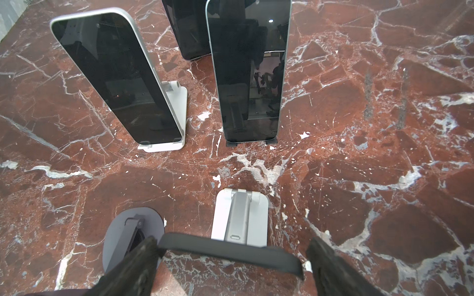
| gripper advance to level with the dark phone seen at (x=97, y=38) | 11 cm |
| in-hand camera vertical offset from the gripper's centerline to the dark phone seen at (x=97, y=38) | Up: 10 cm |
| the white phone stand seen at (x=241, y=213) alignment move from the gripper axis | Right: 1 cm and down: 5 cm |
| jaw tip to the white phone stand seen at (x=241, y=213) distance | 9 cm |
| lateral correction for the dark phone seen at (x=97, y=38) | Left |
